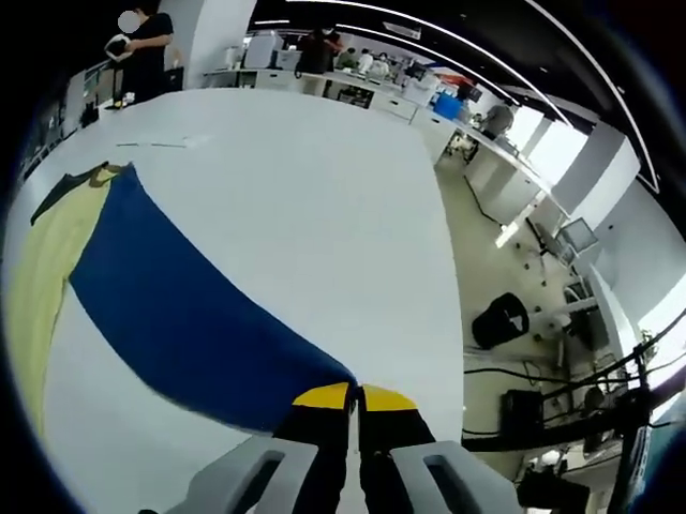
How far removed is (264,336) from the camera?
0.136 meters

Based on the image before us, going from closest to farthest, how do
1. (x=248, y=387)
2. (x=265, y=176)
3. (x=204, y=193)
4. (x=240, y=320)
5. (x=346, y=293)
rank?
(x=248, y=387), (x=240, y=320), (x=346, y=293), (x=204, y=193), (x=265, y=176)

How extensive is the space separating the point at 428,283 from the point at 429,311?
0.107 ft

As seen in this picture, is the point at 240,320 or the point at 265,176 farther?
the point at 265,176

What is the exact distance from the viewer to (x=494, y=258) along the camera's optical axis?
1808 millimetres

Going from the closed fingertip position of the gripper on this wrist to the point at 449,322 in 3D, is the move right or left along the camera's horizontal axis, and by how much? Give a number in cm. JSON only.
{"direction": "right", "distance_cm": 8.1}

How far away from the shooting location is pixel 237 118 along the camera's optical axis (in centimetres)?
38.1

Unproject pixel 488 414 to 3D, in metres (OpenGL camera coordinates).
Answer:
(0.804, -0.807, -0.966)

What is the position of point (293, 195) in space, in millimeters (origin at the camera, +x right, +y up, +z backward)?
(-65, 93, -241)

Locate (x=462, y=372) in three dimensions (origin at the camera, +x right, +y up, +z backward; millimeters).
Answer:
(99, -84, -171)

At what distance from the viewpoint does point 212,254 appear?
17.0cm

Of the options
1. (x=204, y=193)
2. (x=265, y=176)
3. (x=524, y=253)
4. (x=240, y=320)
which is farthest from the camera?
(x=524, y=253)

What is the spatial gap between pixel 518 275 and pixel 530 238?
117.6cm

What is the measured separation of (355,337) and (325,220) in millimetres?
126

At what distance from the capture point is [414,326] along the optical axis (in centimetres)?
17.9

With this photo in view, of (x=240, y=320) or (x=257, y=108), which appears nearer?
(x=240, y=320)

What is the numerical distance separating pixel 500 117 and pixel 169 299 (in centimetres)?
438.8

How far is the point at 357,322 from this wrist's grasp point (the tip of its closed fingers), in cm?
4.6

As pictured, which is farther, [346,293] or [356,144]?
[356,144]

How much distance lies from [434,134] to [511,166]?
1.026m

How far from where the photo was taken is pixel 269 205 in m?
0.222

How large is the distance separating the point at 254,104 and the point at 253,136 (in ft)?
0.953

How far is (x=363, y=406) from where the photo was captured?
0.279 ft

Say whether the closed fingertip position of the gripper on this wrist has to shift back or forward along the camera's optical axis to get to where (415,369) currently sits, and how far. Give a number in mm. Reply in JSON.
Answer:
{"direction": "forward", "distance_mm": 30}

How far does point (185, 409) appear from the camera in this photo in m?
0.099

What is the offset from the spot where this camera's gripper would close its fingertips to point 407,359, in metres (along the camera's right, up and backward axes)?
(0.032, -0.007, -0.033)

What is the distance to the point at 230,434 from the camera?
101mm
